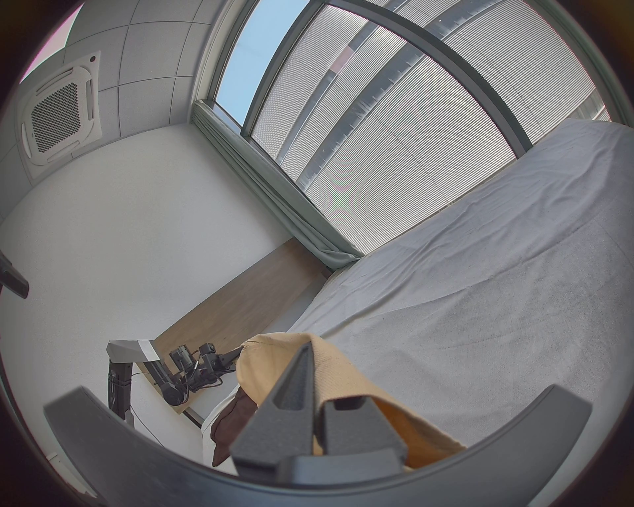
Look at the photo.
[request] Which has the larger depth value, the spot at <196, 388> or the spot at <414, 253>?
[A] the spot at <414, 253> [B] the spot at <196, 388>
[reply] A
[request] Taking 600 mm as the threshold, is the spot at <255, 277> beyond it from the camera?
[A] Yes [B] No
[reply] A
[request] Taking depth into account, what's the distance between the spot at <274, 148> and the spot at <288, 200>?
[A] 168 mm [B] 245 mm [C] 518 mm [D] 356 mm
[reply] C
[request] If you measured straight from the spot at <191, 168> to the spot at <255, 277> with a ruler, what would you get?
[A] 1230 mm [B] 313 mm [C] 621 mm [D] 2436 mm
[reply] A
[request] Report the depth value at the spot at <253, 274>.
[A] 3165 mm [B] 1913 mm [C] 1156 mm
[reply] C
